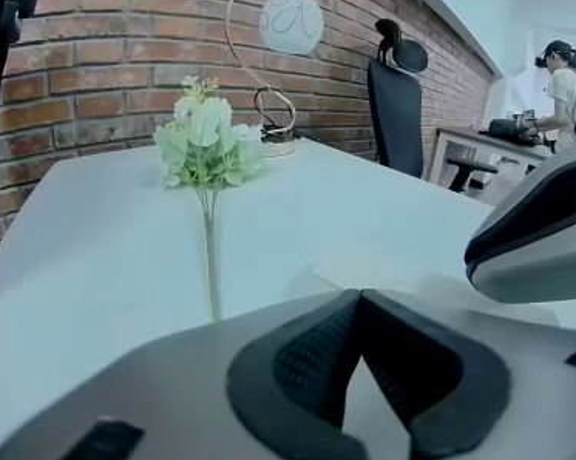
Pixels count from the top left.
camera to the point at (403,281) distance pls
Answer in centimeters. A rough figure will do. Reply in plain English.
18 cm or so.
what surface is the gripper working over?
a white tabletop
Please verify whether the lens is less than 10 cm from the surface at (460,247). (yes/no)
no
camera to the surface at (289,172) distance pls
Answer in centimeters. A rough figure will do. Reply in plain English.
Close to 40 cm.
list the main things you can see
artificial-looking flowers, lamp, office chair, tables, person in a cap, gripper
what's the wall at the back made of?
red brick
